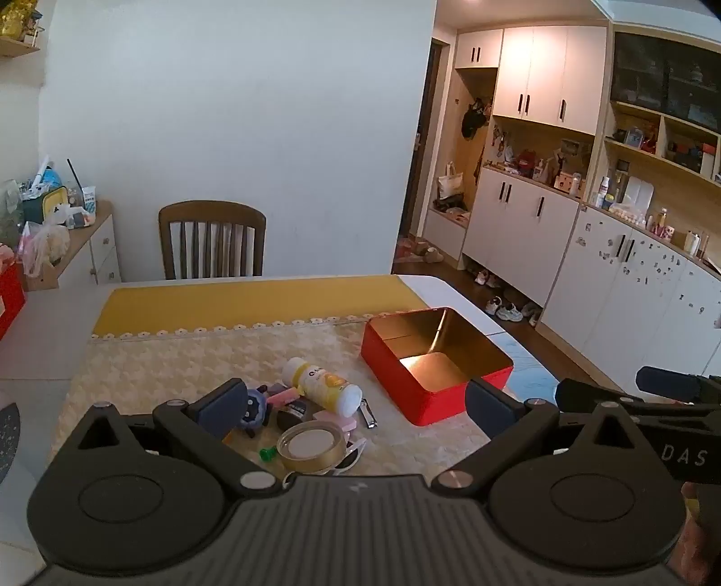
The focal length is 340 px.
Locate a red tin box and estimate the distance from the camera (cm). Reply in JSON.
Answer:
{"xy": [419, 401], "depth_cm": 41.3}

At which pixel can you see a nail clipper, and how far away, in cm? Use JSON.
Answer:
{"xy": [367, 415], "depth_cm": 42.6}

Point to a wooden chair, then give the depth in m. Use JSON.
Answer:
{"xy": [212, 239], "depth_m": 1.260}

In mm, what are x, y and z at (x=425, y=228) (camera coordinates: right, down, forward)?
(701, -738, 3354)

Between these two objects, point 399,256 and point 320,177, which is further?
point 399,256

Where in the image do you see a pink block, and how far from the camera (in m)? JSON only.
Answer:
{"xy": [282, 397], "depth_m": 0.406}

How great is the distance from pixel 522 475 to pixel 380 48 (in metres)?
1.518

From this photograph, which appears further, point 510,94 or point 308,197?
point 510,94

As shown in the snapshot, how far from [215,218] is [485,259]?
85.54 inches

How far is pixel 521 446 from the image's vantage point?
70mm

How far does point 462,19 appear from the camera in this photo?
6.979 feet

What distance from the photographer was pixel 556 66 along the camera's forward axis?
162.2cm

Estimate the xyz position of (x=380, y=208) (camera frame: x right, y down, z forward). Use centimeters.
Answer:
(10.8, -42.1, 151.4)

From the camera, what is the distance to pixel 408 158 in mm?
1439

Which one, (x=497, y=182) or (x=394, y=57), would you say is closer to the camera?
(x=394, y=57)

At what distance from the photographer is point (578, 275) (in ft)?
6.038

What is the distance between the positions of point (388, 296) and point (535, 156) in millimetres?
2440

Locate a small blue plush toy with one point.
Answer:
(253,410)

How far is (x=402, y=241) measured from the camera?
11.036 feet

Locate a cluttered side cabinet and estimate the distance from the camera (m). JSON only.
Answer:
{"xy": [86, 235], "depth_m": 0.782}

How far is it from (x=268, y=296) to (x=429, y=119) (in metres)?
3.020

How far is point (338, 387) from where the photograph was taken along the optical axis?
0.401 metres

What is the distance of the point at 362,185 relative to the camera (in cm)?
142.0
